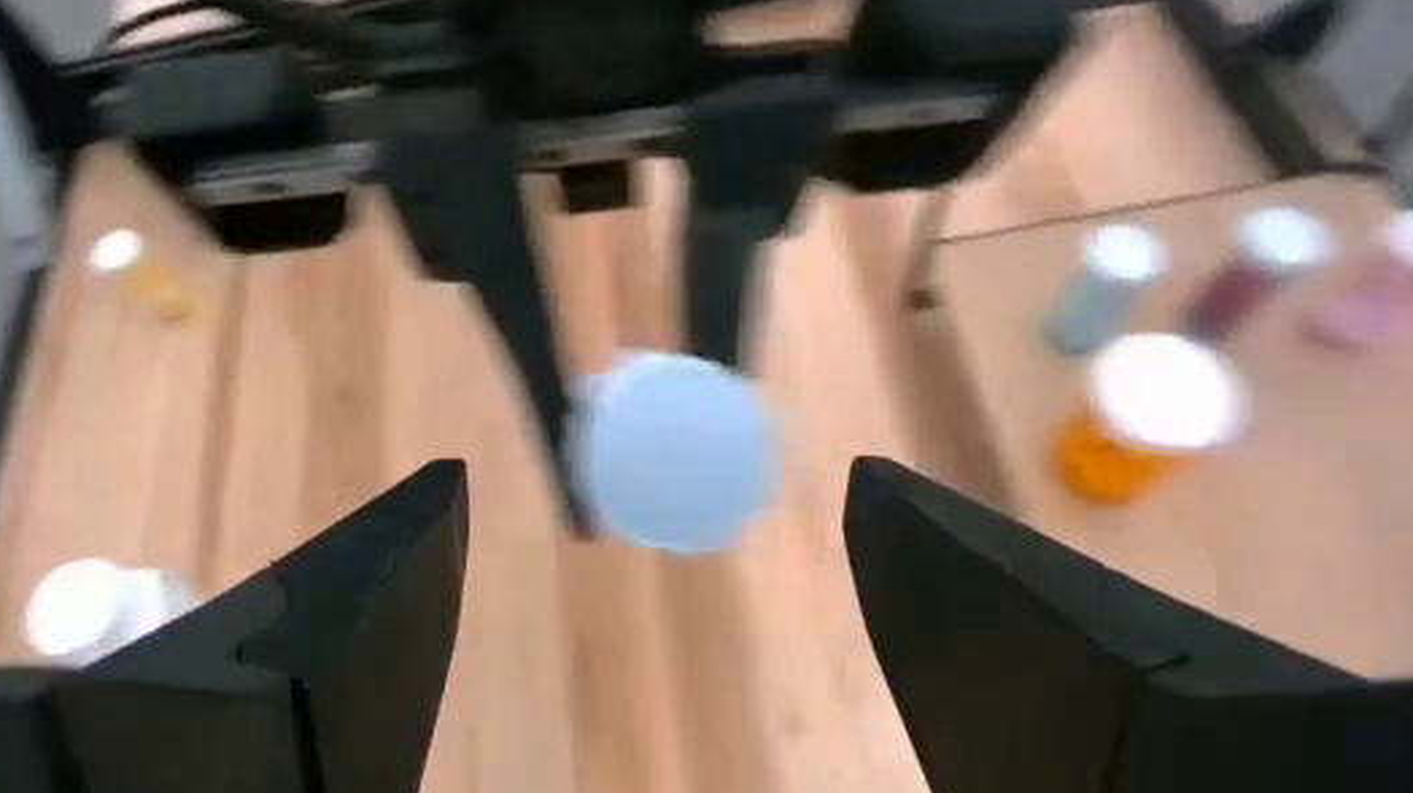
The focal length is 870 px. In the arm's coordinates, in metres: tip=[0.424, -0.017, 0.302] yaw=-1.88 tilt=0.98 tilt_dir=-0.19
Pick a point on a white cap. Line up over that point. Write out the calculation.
White cap: pixel (675, 451)
Where the gripper would land: (667, 510)
Gap right in the picture ≈ 0.002 m
Gap up in the picture ≈ 0.007 m
Picture right, in the arm's axes = (cos(yaw), sin(yaw)) = (cos(-1.88), sin(-1.88)) = (-0.304, -0.953)
Picture up, in the arm's axes = (-sin(yaw), cos(yaw)) = (0.953, -0.304)
Move = gap right × picture right + gap up × picture up = 0.002 × (-0.304, -0.953) + 0.007 × (0.953, -0.304) = (0.006, -0.004) m
Goal = tip + move = (0.424, -0.017) + (0.006, -0.004) = (0.430, -0.021) m
Length of the move = √(0.006² + (-0.004)²) = 0.007 m
Lined up already (within 0.02 m)? 0.007 < 0.02, so yes
